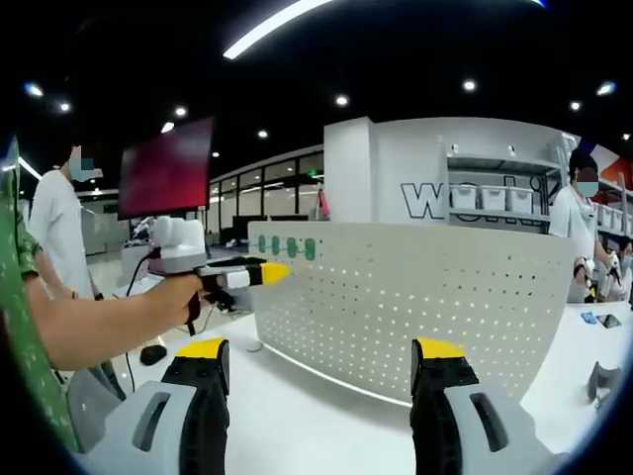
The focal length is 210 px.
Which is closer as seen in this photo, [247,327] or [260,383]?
[260,383]

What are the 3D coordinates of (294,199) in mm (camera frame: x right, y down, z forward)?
(-522, -919, 4173)

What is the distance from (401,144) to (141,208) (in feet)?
9.46

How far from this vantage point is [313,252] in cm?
41.7

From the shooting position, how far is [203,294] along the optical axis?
0.854 feet

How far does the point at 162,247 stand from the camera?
216 millimetres

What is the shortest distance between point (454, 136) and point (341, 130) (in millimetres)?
1583

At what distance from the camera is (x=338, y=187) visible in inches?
109.87

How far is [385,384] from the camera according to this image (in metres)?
0.35

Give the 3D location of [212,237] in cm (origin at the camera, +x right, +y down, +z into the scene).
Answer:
(-276.3, -19.4, 486.7)

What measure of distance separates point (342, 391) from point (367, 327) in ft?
0.61

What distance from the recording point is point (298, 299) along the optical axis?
1.502 ft

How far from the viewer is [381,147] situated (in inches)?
103.98

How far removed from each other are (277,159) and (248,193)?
116.1 centimetres

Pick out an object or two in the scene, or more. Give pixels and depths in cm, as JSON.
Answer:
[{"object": "white tabletop", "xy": [316, 421], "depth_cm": 30.0}]

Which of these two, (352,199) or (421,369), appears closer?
(421,369)

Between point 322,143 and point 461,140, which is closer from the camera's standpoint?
point 461,140

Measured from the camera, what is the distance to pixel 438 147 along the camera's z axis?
2.19 metres
